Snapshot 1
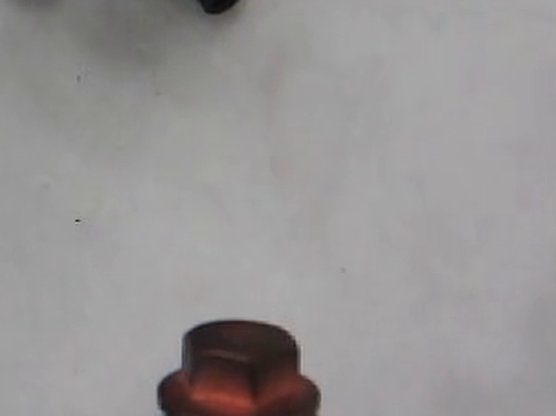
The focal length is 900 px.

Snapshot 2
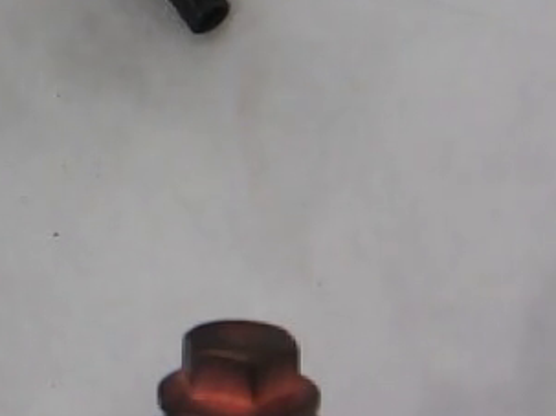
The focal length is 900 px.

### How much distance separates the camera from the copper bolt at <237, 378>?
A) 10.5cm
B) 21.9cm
A

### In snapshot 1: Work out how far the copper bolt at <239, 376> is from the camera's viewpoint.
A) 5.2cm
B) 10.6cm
B

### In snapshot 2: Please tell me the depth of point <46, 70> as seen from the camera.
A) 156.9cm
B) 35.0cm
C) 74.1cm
B

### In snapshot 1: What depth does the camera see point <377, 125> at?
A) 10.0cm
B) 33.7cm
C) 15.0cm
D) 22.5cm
B

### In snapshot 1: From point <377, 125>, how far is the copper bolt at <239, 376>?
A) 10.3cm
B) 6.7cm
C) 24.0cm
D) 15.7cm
C

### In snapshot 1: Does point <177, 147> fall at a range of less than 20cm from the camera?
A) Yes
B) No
B

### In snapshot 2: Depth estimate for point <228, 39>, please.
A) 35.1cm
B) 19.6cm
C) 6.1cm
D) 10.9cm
A

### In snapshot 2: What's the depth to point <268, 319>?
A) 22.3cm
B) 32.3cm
B

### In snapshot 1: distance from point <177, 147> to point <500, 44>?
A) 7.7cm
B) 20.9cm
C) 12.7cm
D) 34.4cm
C

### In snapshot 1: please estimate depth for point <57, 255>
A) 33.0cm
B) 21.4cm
A

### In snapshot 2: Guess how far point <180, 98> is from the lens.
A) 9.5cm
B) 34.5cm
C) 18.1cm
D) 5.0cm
B

